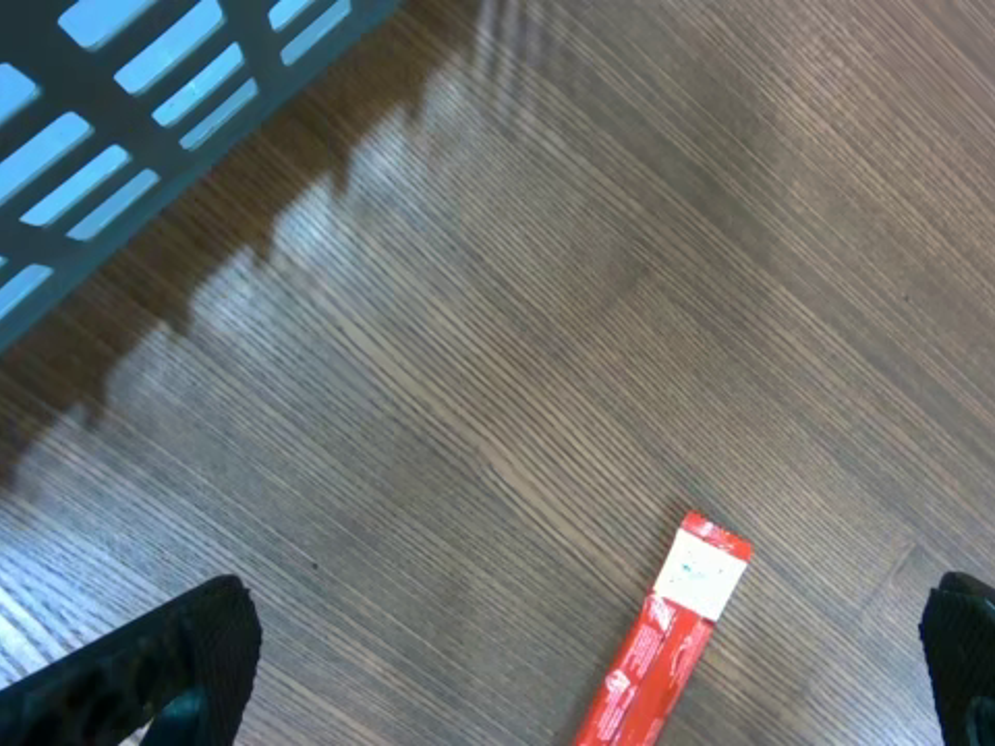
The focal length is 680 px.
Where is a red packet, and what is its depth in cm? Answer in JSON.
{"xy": [705, 562], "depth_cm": 25.5}
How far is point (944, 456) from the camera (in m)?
0.288
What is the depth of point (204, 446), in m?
0.226
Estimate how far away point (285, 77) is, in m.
0.203
